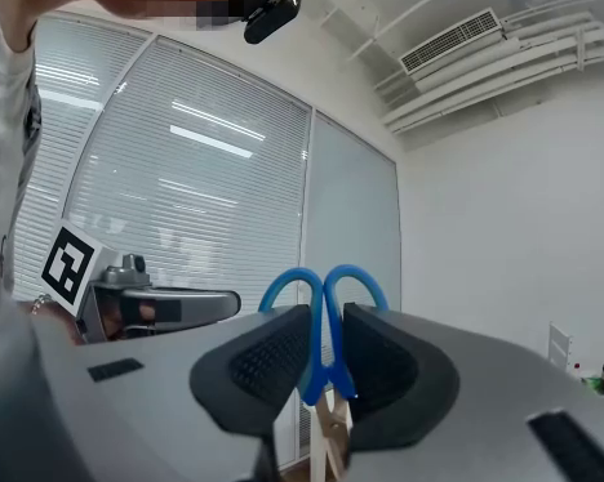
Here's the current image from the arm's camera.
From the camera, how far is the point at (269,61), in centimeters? About 99.4 cm
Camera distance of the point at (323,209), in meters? About 1.201 m
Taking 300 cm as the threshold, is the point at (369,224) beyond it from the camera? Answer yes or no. No
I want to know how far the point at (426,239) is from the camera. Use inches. About 66.7 in
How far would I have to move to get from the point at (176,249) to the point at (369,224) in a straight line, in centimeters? About 127.3 cm
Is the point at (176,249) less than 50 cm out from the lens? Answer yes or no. No
